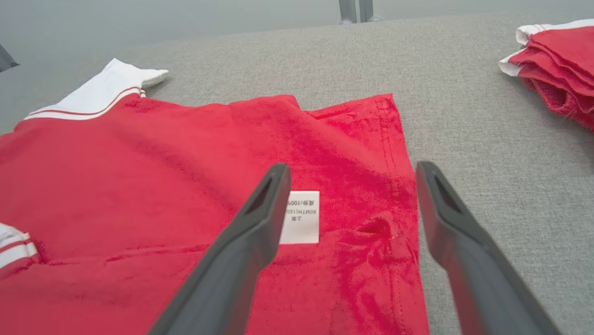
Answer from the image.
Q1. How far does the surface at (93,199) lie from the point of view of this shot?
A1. I'd say 27.9 cm.

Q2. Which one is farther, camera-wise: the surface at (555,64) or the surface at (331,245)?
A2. The surface at (555,64) is farther.

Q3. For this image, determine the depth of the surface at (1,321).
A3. Close to 22.8 cm.

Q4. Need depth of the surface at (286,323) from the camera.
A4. 17.5 cm.

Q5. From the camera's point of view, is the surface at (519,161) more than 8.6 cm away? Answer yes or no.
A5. Yes.

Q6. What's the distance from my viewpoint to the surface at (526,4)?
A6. It's about 59.9 cm away.

